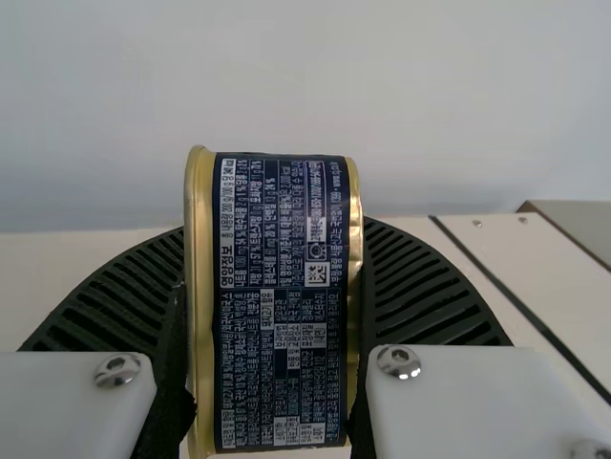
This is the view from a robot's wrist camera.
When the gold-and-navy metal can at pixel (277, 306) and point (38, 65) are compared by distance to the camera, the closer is the gold-and-navy metal can at pixel (277, 306).
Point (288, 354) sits 103 mm from the camera.
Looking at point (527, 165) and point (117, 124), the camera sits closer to point (117, 124).
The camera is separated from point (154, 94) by 302 mm.
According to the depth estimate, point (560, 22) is 392 mm from the camera.
